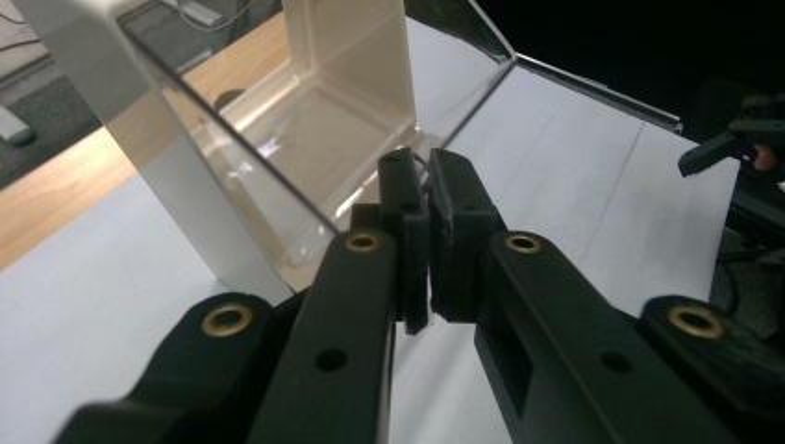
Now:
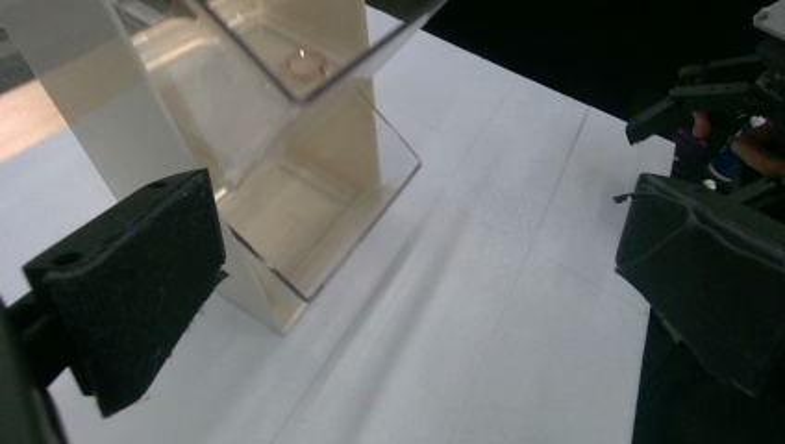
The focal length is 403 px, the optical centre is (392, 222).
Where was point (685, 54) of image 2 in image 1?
[767, 34]
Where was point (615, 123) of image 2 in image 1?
[671, 139]
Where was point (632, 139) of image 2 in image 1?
[685, 172]
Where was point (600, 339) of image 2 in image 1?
hidden
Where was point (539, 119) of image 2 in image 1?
[588, 138]
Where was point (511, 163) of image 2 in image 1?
[557, 189]
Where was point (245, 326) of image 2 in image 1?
hidden
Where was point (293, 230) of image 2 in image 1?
hidden
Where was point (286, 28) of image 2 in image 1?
[337, 89]
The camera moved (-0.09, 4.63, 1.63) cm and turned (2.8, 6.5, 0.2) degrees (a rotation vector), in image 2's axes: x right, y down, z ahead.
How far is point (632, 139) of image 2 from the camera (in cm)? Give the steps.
In image 1: (685, 172)
Lens distortion: small
With the camera's turn undone = (685, 172) rotated by (-2.8, -6.5, -0.2) degrees = (619, 194)
Shift in y = 194 − 139 = 55 px
Pixels from centre = 194 − 222 = -28 px
Depth = (focal length × move down − pixels from centre × move ahead) ÷ shift = (403 × 4.63 − (-28) × 1.63) ÷ 55 = (1865.89 − (-45.64)) ÷ 55 = 1911.53 ÷ 55 = 34.8 cm
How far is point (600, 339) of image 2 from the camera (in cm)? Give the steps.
In image 1: hidden, so can't triangulate
Depth ≈ 31.0 cm
